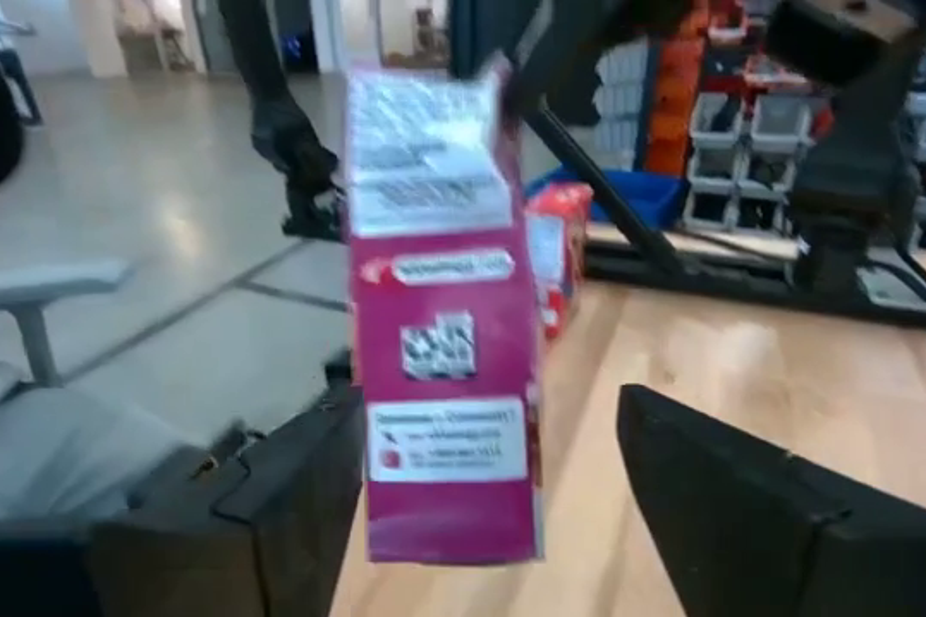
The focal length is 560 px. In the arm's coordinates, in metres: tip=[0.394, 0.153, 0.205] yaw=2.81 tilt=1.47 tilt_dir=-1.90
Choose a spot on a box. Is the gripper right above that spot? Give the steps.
Box: pixel (442, 286)
Where the gripper would land: (488, 486)
Offset right in the image ≈ -0.008 m
Offset up in the image ≈ 0.020 m
Image right, in the arm's axes = (cos(yaw), sin(yaw)) = (cos(2.81), sin(2.81)) = (-0.946, 0.326)
Image up, in the arm's axes = (-sin(yaw), cos(yaw)) = (-0.326, -0.946)
Move = offset right × image right + offset up × image up = -0.008 × (-0.946, 0.326) + 0.020 × (-0.326, -0.946) = (0.001, -0.022) m
Goal = tip + move = (0.394, 0.153) + (0.001, -0.022) = (0.395, 0.131) m
Distance to move = √(0.001² + (-0.022)²) = 0.022 m
Lined up (within 0.02 m)? 0.022 ≥ 0.02, so no
